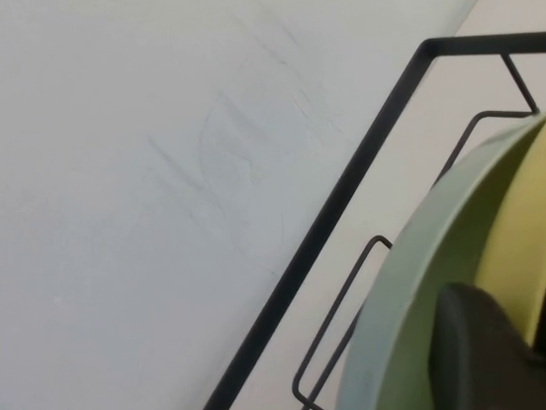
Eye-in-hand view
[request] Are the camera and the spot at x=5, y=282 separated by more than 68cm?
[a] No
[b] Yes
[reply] [a]
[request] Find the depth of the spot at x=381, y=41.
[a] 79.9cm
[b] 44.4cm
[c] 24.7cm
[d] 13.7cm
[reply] [b]
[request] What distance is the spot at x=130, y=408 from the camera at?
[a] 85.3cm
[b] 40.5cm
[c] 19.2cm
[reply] [b]
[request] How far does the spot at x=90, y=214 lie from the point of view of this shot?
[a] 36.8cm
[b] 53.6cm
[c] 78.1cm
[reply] [a]
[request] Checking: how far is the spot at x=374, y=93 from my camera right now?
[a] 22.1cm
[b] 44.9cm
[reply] [b]
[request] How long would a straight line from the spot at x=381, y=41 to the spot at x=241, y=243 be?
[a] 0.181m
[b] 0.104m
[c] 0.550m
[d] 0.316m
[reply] [a]
